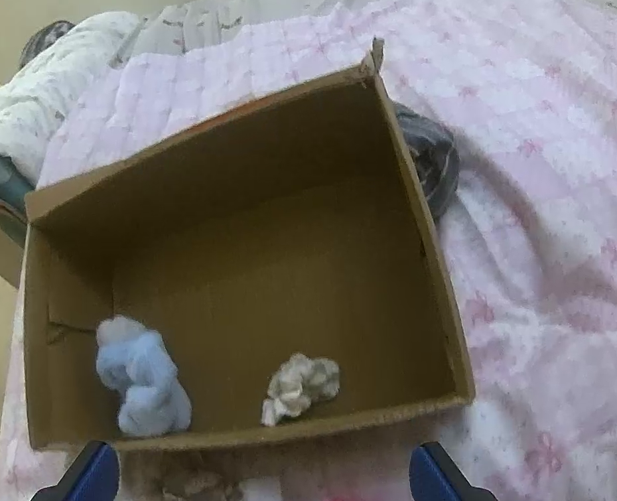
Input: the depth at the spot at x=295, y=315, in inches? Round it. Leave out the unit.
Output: 11
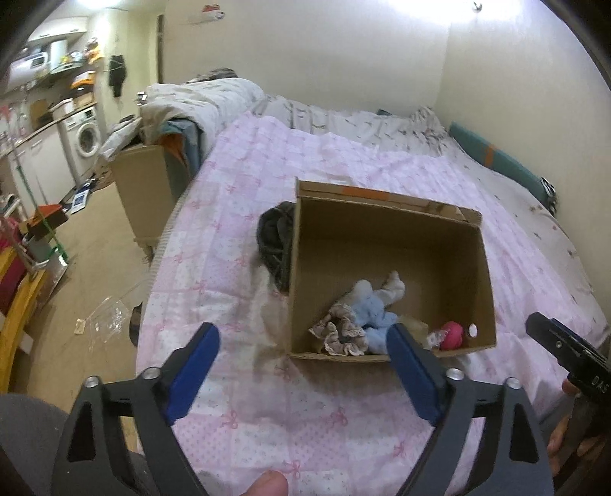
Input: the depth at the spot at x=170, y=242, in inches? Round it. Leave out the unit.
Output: 16
